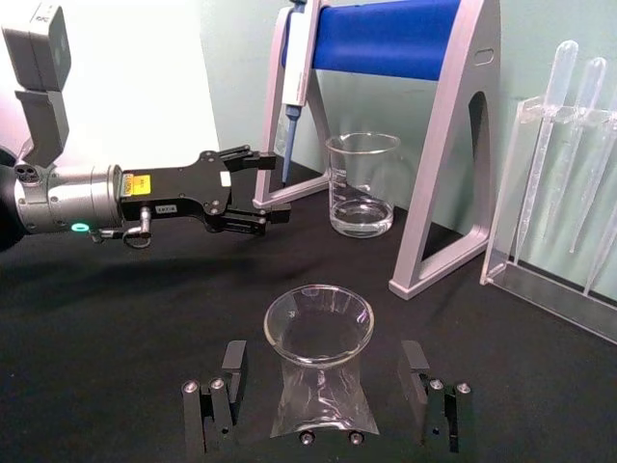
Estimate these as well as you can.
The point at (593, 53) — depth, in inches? Maybe 12.6 inches.
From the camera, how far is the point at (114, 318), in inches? 14.8 inches.
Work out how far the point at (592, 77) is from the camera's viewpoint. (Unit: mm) 280 millimetres.
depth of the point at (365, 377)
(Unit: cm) Its depth is about 30.2 centimetres.
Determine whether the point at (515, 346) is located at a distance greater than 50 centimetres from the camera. No.
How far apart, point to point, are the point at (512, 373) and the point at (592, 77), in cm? ~23.3 centimetres
